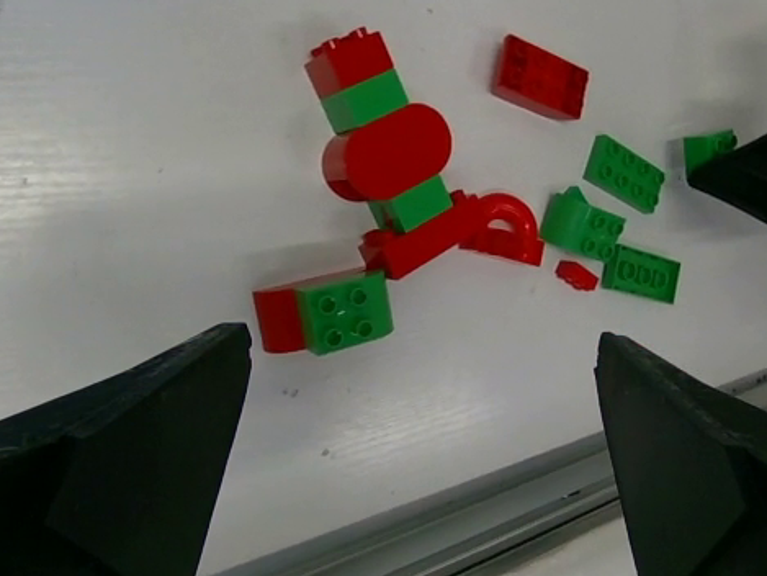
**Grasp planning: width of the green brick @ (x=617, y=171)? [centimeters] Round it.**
3 cm.

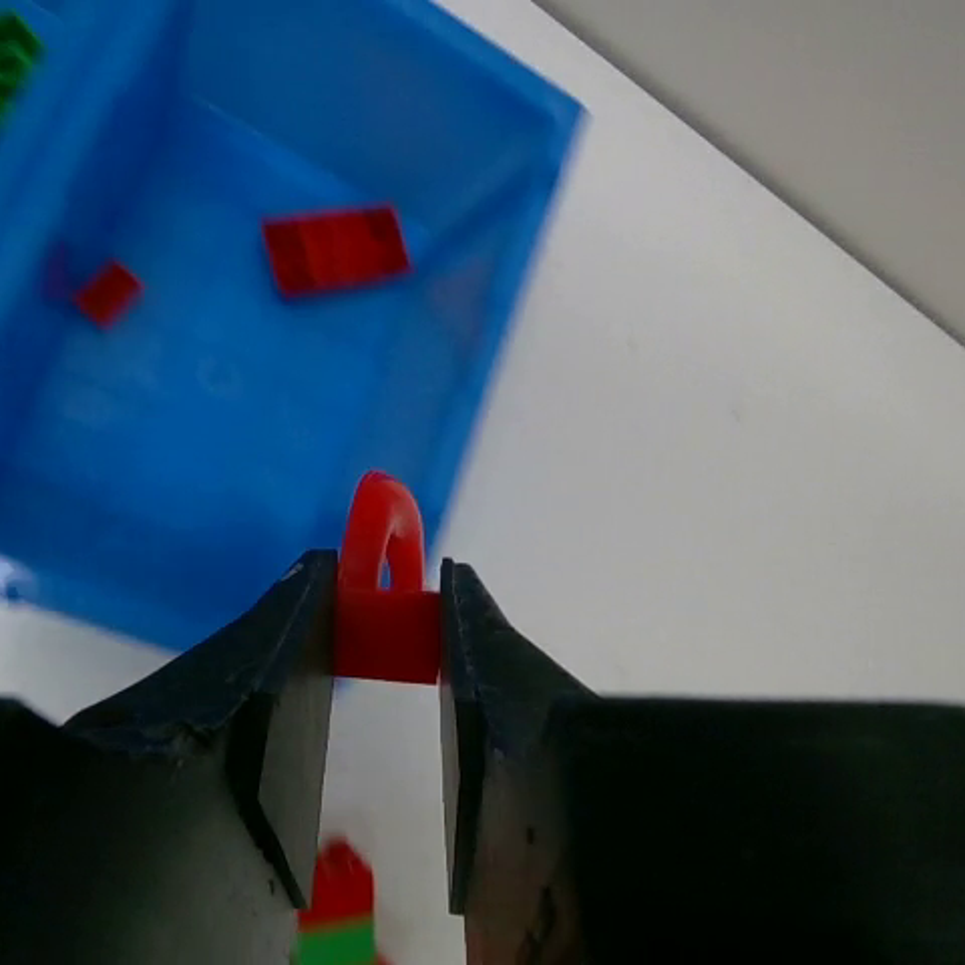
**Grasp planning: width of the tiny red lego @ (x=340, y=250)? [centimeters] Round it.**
3 cm.

